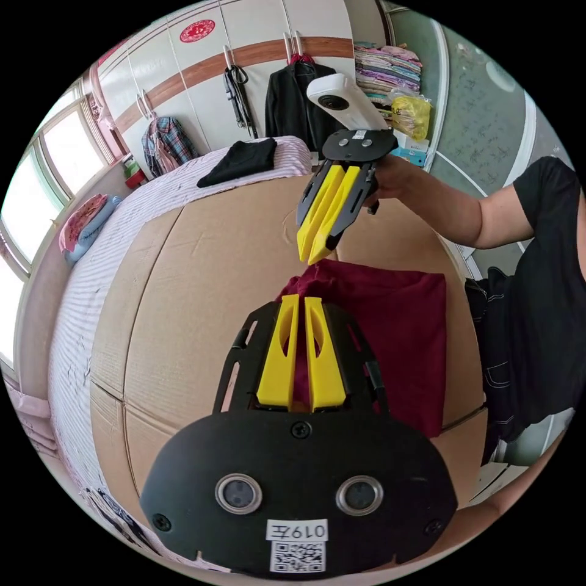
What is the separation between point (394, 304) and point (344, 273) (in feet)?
0.367

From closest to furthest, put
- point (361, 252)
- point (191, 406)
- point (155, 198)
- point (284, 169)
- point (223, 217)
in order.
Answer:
point (191, 406)
point (361, 252)
point (223, 217)
point (284, 169)
point (155, 198)

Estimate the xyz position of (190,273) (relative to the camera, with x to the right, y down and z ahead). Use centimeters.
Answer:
(-30.4, -7.0, 44.1)

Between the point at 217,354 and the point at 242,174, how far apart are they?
2.682ft

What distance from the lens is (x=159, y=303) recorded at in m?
0.412

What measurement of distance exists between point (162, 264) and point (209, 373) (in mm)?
431

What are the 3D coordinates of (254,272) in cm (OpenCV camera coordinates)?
(-10.0, -6.0, 40.3)

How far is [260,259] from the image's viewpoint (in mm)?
419

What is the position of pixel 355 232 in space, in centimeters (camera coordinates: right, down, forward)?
(15.6, -17.1, 41.9)

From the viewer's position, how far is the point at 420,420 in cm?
19.5

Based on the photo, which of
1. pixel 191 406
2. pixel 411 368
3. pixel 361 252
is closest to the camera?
pixel 411 368

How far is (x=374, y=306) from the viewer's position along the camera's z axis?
28.4cm

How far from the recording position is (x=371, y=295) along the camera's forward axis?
0.289 m

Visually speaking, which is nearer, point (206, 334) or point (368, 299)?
point (368, 299)

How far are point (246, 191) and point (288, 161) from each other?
0.358 m

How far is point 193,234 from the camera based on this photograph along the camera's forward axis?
525 millimetres

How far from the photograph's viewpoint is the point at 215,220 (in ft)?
1.753

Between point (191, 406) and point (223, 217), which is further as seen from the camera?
point (223, 217)

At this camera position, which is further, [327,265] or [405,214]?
[405,214]

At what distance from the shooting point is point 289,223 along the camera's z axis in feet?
1.532

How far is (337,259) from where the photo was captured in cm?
37.9

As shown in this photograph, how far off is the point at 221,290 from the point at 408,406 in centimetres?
45.5

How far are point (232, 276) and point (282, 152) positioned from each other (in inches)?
35.63
